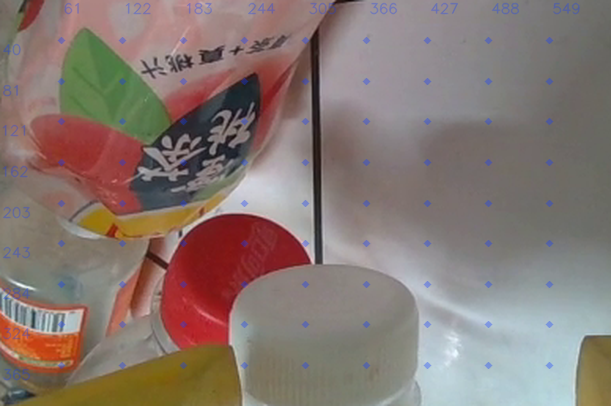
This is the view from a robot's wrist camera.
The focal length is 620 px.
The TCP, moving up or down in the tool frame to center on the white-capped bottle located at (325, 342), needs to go 0.4 cm up.
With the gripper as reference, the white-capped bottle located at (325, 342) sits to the left.
